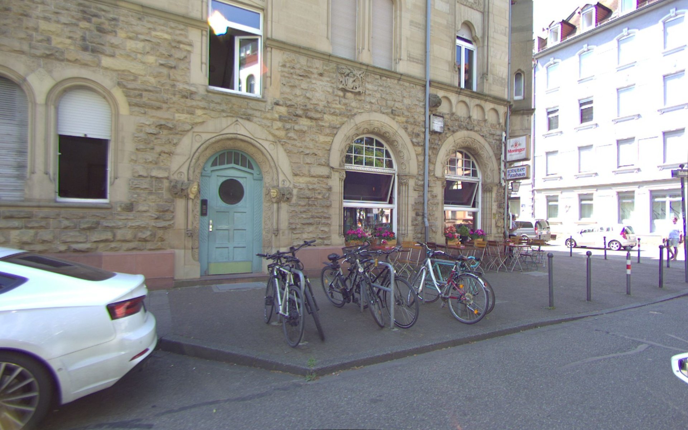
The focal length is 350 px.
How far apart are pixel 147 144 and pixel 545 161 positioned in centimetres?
3139

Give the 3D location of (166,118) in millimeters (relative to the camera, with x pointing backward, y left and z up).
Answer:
(-7032, 3601, 1906)

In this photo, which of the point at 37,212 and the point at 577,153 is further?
the point at 577,153

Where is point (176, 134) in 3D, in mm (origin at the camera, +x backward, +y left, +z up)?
(-7140, 3438, 1610)

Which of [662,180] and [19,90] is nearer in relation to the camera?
[19,90]

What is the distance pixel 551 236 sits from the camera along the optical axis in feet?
96.6

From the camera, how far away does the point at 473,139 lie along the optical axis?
11.3 metres

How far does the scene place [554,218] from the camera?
95.7 ft

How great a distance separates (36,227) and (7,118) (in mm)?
1858

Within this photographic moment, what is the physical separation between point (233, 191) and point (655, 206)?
27894 mm

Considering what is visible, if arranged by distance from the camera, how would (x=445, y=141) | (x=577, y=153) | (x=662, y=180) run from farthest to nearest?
1. (x=577, y=153)
2. (x=662, y=180)
3. (x=445, y=141)

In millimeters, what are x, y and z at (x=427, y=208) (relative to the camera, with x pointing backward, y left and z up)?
(-10351, -2370, 265)

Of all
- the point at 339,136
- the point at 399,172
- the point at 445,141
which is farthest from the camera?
the point at 445,141

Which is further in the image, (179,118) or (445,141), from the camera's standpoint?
(445,141)

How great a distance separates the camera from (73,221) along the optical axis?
631cm

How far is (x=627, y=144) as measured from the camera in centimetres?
2491

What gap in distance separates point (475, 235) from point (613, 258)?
6989 millimetres

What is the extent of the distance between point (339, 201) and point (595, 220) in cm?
2573

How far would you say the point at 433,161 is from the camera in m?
10.4

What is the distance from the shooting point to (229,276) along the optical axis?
7583mm

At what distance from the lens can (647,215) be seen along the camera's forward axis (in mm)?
23943

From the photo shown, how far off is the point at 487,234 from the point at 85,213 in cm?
1078

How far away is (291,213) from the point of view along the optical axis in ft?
27.4
